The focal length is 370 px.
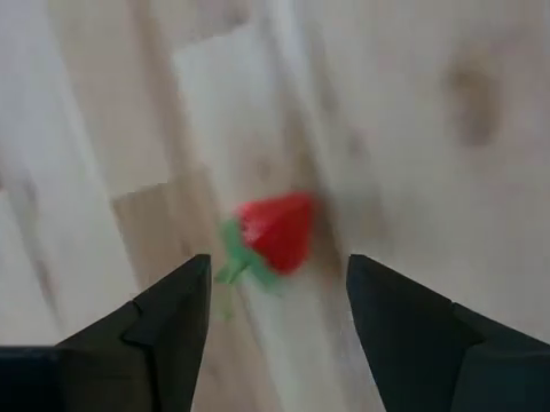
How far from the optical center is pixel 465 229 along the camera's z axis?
0.492 feet

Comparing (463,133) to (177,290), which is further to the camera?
(463,133)

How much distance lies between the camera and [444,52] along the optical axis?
14.6 cm

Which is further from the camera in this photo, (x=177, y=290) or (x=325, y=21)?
(x=325, y=21)

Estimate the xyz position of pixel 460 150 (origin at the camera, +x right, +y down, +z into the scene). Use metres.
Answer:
(0.072, -0.022, 0.148)

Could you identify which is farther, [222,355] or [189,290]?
[222,355]

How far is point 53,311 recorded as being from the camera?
0.154 m

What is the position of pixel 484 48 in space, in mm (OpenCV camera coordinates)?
(79, -60, 146)

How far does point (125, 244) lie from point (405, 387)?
11.8cm

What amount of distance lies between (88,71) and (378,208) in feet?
0.427

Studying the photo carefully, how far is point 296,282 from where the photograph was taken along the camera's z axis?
0.497ft

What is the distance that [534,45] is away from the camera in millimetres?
145

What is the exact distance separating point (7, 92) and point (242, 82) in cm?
9.9

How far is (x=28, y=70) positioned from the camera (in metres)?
0.148

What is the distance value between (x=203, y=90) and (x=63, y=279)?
0.100m

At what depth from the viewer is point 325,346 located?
15.3 centimetres

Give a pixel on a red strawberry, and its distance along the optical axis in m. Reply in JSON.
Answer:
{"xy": [275, 232], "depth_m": 0.142}

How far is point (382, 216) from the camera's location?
0.150 m
